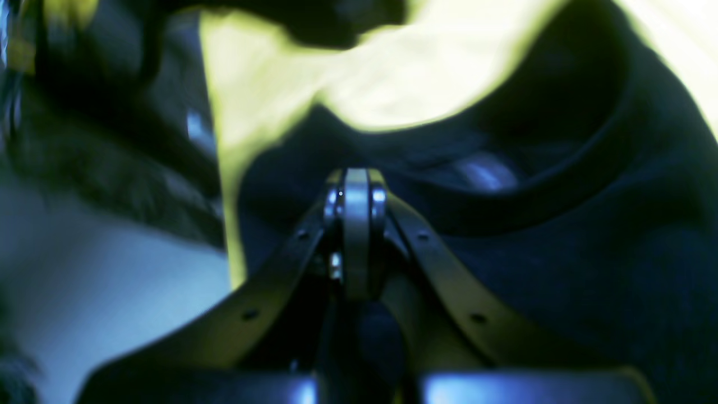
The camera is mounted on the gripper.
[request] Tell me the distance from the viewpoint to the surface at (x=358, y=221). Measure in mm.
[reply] 95 millimetres
